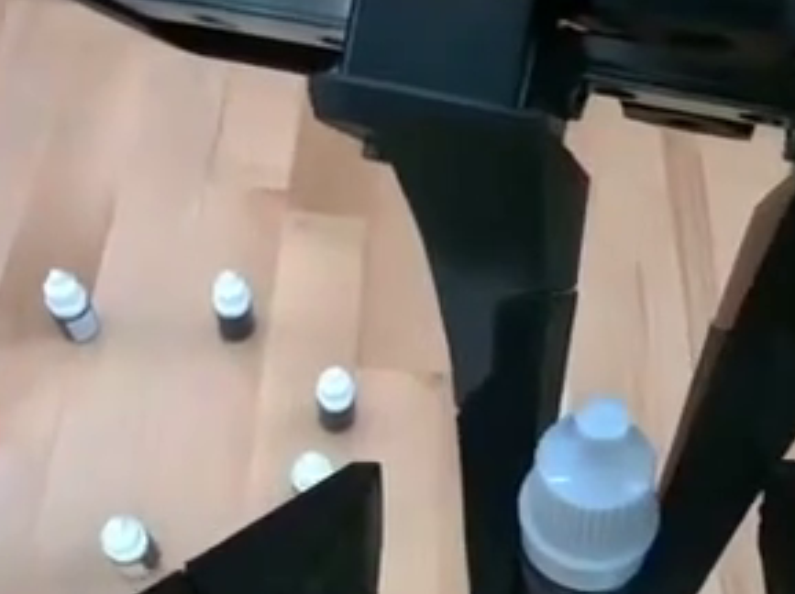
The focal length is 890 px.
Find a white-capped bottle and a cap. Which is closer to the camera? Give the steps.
White-capped bottle: pixel (590, 507), depth ≈ 10.8 cm
Cap: pixel (125, 532), depth ≈ 37.2 cm
Compare the depths: 10.8 < 37.2
Answer: white-capped bottle
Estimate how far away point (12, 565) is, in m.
0.397
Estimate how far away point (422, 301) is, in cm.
49.9
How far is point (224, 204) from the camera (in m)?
0.511
